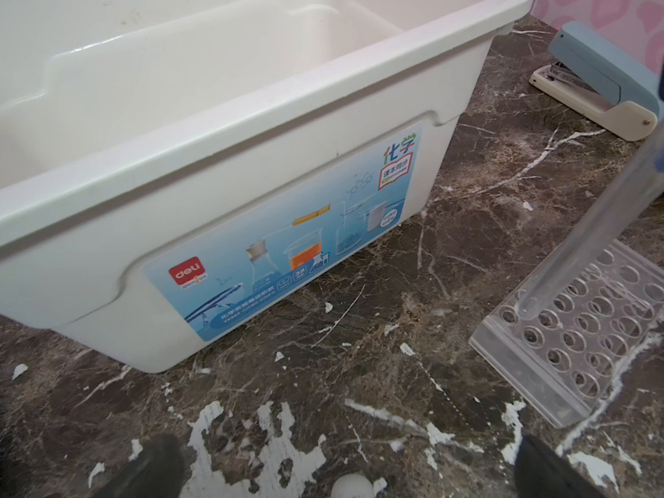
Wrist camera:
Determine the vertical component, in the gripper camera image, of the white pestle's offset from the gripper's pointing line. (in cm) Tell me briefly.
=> 10 cm down in the wrist view.
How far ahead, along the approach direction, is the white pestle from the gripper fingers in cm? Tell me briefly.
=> Around 5 cm forward.
